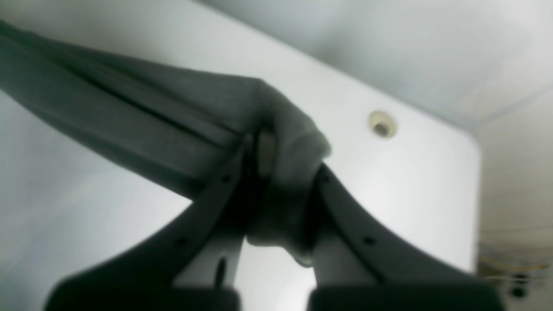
Q: Camera distance of point (389,167)? Give it in m.
A: 0.467 meters
Q: I want to know how far point (41,236) is from the camera. Give it in m.
A: 0.328 meters
Q: distance from camera to point (268,61)? Give it in m.
A: 0.500 meters
Q: Please determine whether point (141,53) is closer to the camera than point (491,108). (Y/N)
A: Y
Q: how far away is point (465,26) from the camera in this shot
Give it in m.
A: 0.420 meters
